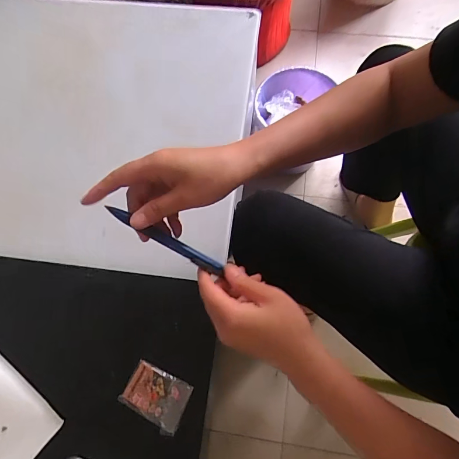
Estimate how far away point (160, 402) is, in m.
0.417
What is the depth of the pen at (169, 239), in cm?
32.7
